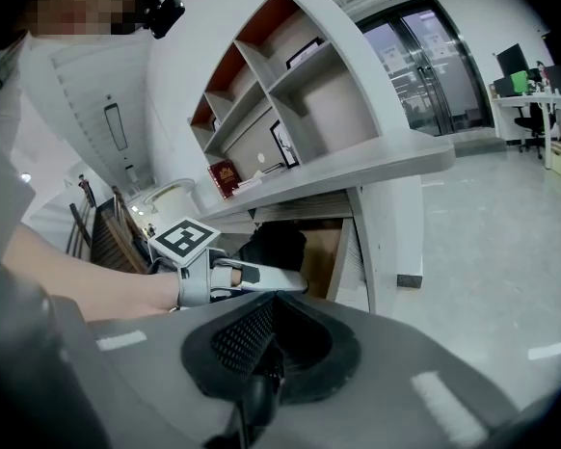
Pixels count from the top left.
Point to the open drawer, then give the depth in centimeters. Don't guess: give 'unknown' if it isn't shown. (324, 254), 24.0 centimetres
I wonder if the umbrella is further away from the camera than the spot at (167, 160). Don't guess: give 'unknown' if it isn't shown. unknown
